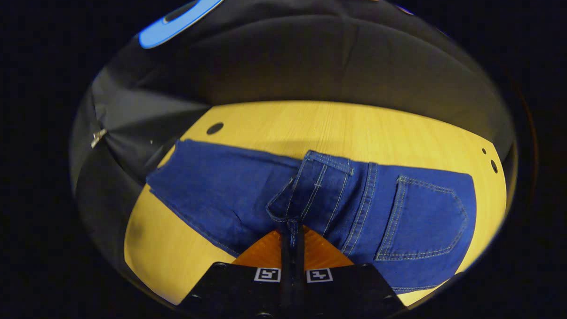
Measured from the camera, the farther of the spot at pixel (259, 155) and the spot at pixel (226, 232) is the spot at pixel (259, 155).
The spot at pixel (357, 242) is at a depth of 5.5in.
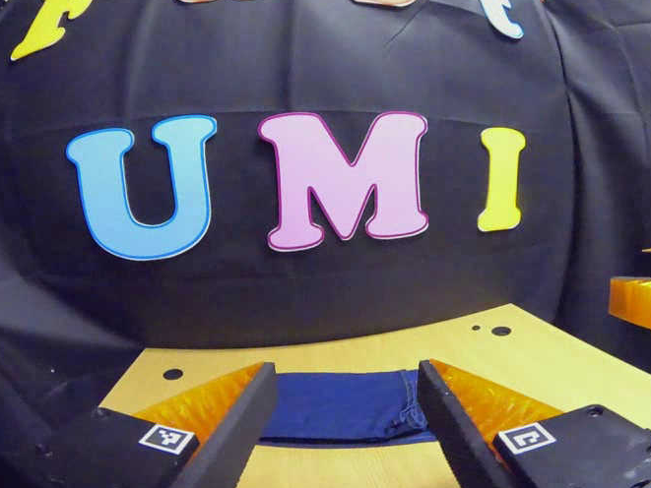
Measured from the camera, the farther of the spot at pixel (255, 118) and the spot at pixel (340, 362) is the spot at pixel (340, 362).
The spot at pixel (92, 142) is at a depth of 18.2in.
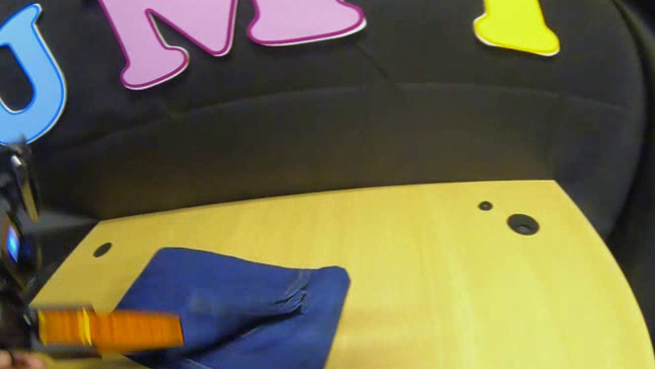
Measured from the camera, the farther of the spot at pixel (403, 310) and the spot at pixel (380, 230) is the spot at pixel (380, 230).
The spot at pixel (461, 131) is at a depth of 19.5in.
